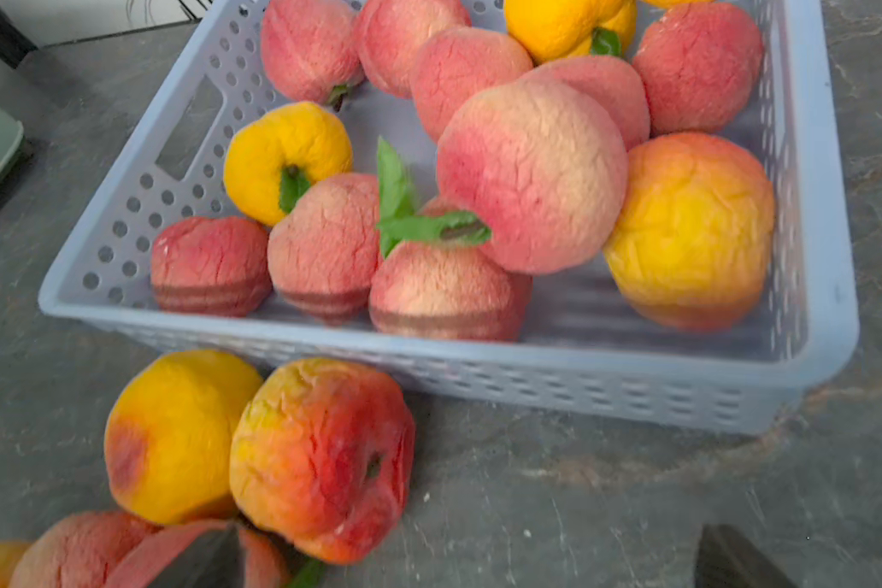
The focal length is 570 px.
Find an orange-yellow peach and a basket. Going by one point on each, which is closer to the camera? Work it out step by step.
Orange-yellow peach: pixel (323, 437), depth ≈ 20.6 cm
Basket: pixel (590, 359), depth ≈ 17.2 cm
Compare the depths: 17.2 < 20.6
Closer: basket
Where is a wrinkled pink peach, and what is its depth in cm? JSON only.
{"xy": [414, 6], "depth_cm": 33.0}
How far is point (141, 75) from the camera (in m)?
0.55
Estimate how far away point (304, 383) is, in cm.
22.5
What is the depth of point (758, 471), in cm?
21.4
